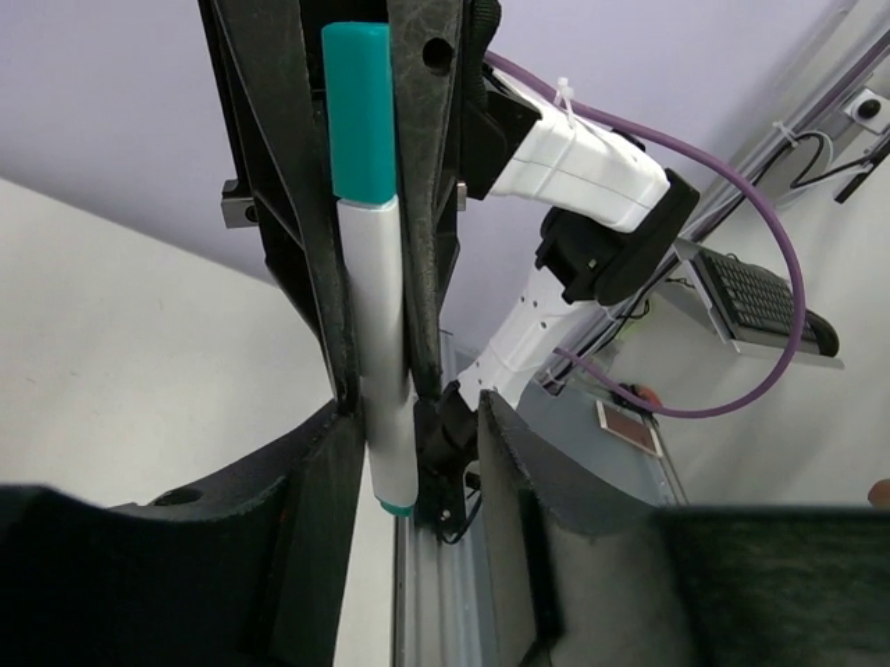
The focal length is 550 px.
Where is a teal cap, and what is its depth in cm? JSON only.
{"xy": [353, 47], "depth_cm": 9.0}
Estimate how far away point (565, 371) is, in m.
1.000
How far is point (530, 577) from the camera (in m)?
0.060
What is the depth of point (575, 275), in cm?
48.7
